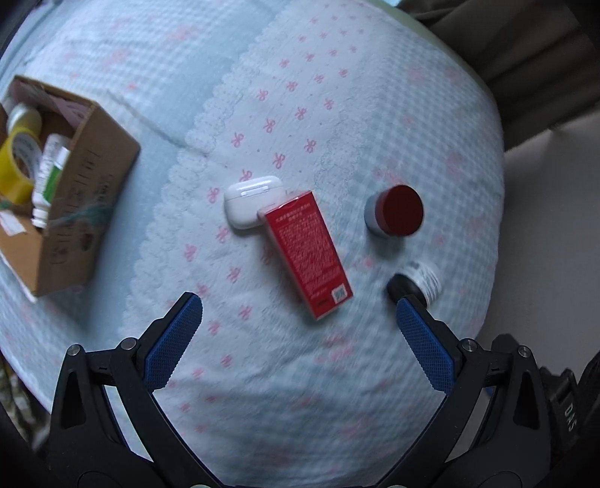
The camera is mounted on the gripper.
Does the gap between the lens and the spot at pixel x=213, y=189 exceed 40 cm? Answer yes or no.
No
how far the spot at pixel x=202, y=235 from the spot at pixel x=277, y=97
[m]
Looks like 0.169 m.
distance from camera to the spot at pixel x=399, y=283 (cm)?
Around 21.7 cm.
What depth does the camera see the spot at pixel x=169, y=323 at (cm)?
Approximately 8.0 cm.
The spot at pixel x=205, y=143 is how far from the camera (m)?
The camera is 0.210 m from the spot at pixel x=205, y=143.
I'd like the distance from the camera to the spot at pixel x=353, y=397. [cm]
The spot at pixel x=353, y=397 sits about 22.3 cm away.
